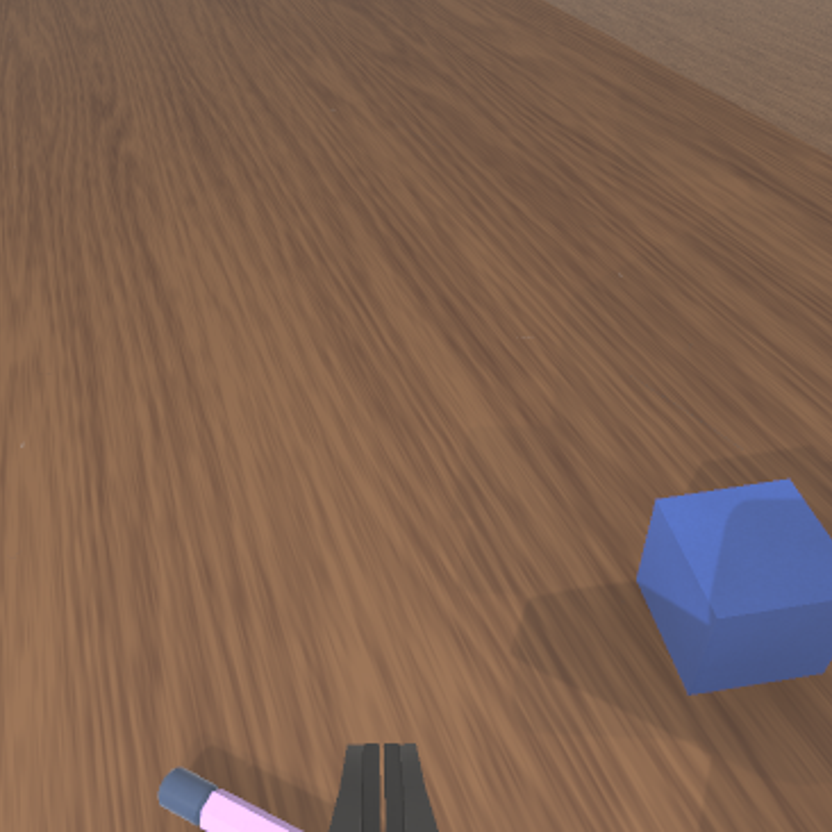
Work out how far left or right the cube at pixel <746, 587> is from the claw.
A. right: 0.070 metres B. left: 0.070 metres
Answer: A
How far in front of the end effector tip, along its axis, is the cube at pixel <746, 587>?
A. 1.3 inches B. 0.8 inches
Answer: A
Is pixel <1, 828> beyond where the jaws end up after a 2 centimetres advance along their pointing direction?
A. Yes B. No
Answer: A
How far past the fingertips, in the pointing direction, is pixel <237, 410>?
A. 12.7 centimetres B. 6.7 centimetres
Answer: A
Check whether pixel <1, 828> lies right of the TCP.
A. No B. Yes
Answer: A
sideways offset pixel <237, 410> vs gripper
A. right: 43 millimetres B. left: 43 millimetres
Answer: B
